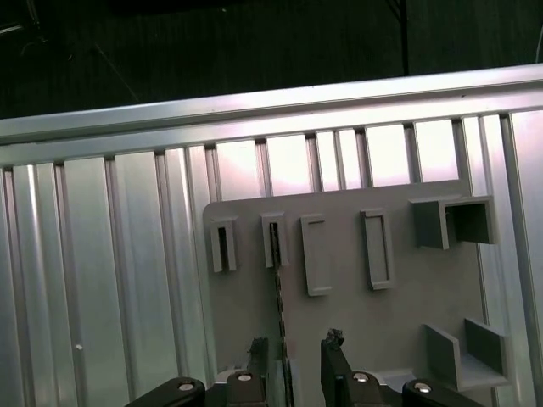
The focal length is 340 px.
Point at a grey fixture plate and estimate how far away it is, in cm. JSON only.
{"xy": [427, 286], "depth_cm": 25.7}
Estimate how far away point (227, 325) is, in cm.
25.3
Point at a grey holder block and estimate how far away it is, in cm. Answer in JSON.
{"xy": [459, 220], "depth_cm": 25.2}
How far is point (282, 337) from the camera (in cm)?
24.5
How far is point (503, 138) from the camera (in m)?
0.271
